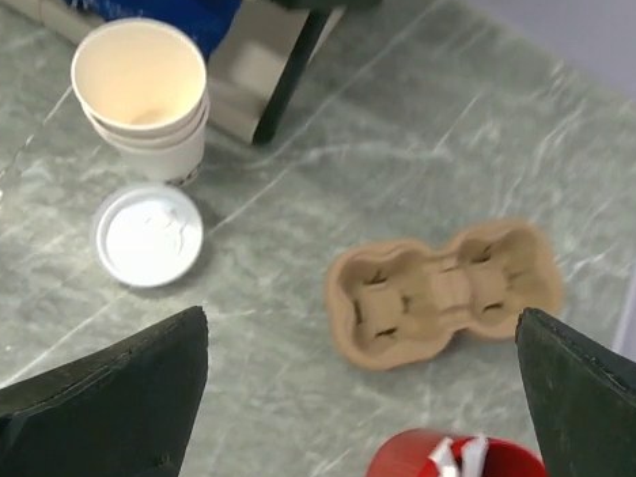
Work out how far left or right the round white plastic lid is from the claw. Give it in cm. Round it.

left 20

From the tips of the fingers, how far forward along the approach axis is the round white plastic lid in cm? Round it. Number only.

23

